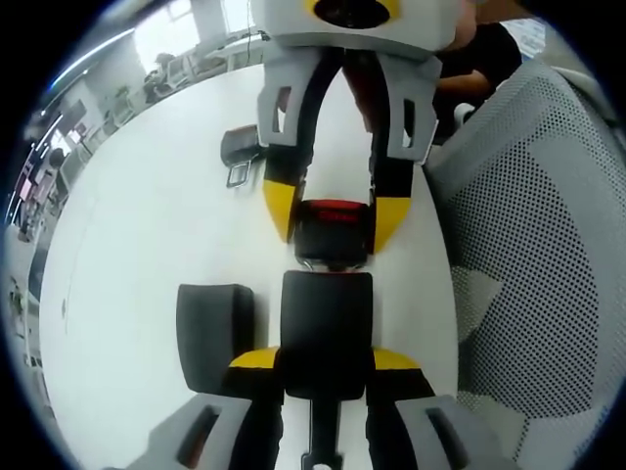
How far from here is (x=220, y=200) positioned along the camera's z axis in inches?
6.56

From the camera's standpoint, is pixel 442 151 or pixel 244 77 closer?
pixel 442 151

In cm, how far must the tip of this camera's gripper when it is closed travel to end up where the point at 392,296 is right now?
5.6

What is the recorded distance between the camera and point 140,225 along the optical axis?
161mm

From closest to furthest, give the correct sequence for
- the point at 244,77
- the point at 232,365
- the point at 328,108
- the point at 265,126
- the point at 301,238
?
the point at 232,365 < the point at 265,126 < the point at 301,238 < the point at 328,108 < the point at 244,77

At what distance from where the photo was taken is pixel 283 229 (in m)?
0.14

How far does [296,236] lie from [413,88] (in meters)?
0.12

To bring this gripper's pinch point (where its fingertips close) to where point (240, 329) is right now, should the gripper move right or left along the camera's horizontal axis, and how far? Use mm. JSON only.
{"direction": "left", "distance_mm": 50}

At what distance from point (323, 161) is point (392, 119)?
99 millimetres

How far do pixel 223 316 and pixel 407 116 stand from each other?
6.14 inches

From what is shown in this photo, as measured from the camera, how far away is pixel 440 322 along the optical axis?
0.403ft

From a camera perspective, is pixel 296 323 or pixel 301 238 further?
pixel 301 238

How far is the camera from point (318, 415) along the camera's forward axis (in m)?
0.08

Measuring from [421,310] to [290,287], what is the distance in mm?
92

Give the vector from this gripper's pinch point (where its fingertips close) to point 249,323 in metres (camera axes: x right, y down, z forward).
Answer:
(-0.047, -0.011, 0.005)

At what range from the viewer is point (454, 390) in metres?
0.10

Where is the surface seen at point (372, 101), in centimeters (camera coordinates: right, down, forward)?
(3.3, -8.9, 10.2)

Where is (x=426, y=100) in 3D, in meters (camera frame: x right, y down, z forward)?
(0.058, -0.078, 0.079)

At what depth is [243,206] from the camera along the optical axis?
0.16 m

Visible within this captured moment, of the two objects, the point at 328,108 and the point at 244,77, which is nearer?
the point at 328,108

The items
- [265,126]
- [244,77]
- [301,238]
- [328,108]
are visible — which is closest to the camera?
[265,126]

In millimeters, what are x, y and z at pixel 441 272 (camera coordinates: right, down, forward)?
(93, 19, 138)

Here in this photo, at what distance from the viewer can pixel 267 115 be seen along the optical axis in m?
0.10

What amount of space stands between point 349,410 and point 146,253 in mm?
214

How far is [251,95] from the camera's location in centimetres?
25.3

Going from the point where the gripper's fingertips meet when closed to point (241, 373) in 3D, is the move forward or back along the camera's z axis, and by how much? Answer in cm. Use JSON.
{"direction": "back", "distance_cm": 4.2}

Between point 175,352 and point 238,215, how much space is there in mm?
123
